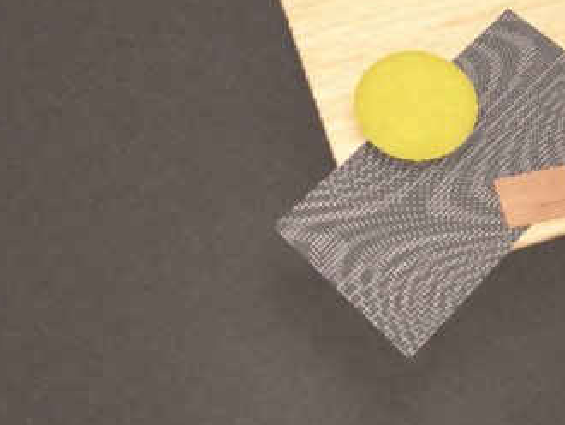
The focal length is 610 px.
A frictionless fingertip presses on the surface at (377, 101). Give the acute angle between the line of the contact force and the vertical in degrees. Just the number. 30
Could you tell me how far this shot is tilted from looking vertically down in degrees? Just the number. 20
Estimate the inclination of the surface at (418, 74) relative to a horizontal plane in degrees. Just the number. 35
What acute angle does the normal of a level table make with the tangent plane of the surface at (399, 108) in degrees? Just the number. 89
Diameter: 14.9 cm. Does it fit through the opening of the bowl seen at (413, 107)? Yep
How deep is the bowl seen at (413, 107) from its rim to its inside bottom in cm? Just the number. 5.4
